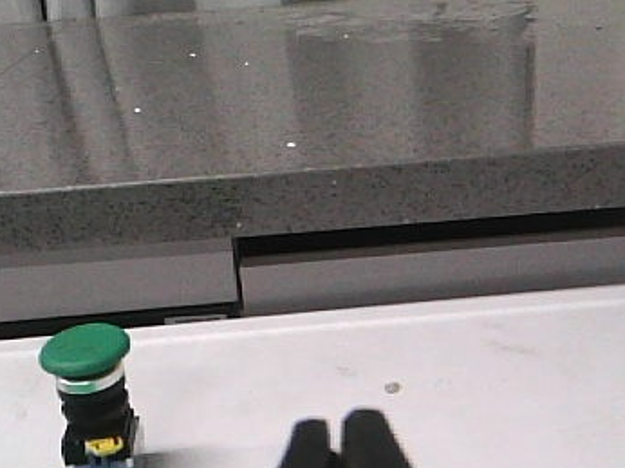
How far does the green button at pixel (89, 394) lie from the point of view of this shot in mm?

384

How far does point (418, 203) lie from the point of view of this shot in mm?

527

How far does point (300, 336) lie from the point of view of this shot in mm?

539

